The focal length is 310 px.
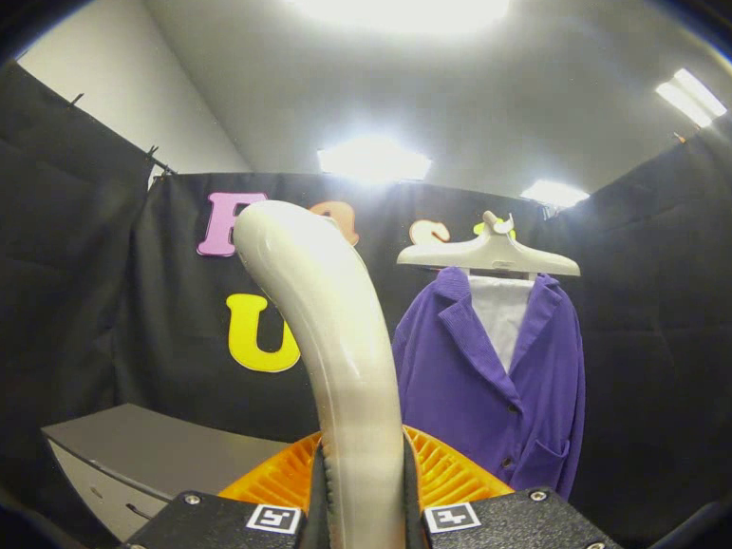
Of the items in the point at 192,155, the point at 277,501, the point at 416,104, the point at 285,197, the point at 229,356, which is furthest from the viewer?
the point at 416,104

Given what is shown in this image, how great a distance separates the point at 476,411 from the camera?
0.426 meters

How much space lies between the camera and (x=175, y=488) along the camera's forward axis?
25.4 centimetres

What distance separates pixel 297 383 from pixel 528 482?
76.9 cm

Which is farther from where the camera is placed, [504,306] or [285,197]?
[285,197]

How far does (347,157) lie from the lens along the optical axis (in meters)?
2.891

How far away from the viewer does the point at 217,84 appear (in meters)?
1.676

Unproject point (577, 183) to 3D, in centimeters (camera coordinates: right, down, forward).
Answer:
(234.7, -121.0, 275.1)

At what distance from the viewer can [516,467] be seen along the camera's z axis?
1.235 feet

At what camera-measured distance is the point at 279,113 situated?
2.165 m

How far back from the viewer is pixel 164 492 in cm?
23.5

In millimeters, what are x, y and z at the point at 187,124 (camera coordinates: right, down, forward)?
(-1193, -1189, 1619)

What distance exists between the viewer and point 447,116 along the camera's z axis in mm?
2147

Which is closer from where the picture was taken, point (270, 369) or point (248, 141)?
point (270, 369)

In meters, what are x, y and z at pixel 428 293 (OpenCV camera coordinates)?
(0.102, 0.034, 0.500)

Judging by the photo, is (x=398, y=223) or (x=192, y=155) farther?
(x=192, y=155)

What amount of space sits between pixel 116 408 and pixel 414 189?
1.310 meters

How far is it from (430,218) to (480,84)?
152.0cm

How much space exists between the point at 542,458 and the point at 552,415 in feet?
0.292

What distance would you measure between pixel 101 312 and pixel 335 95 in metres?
2.181

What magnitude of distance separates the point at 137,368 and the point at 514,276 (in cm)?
113.9

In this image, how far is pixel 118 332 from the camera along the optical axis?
812mm

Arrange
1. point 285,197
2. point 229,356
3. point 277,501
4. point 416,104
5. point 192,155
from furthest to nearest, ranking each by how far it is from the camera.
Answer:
1. point 416,104
2. point 192,155
3. point 285,197
4. point 229,356
5. point 277,501
